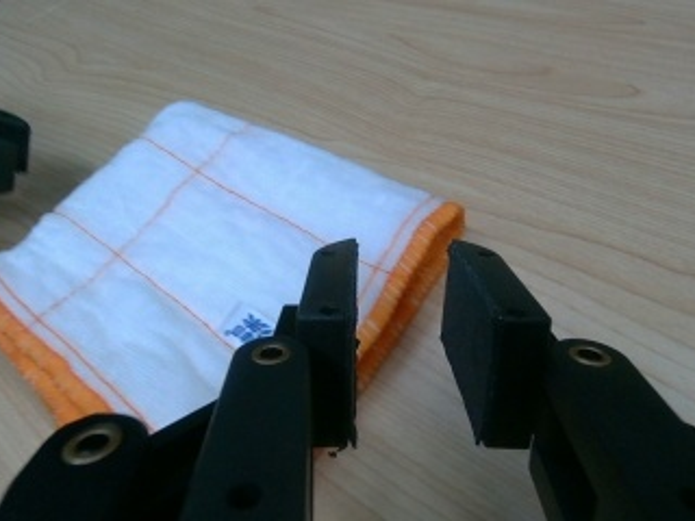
distance from camera to pixel x=578, y=385?
(a) 20 cm (b) 6 cm (c) 13 cm (d) 9 cm
(b)
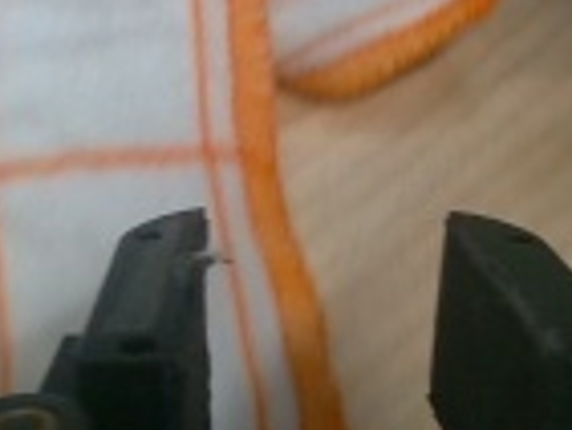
distance from camera to pixel x=513, y=314?
(a) 8 cm (b) 25 cm (c) 5 cm (d) 14 cm
(a)
